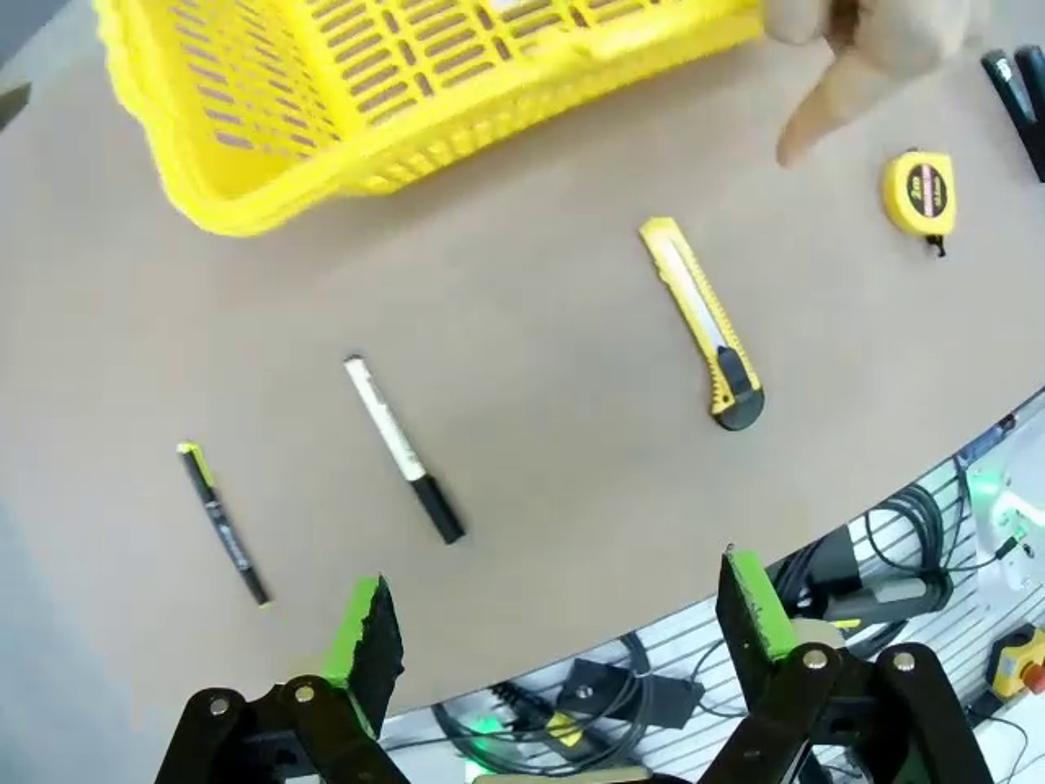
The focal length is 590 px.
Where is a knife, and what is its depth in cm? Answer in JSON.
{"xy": [704, 324], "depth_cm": 35.8}
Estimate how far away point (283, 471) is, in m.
0.379
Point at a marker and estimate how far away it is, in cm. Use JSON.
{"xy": [402, 449], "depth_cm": 37.0}
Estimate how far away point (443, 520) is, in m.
0.373
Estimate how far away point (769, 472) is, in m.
0.380
